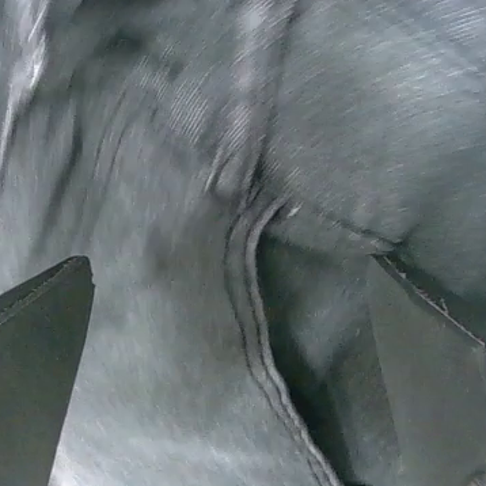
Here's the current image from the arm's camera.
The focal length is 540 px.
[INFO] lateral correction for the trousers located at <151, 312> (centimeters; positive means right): -2.6
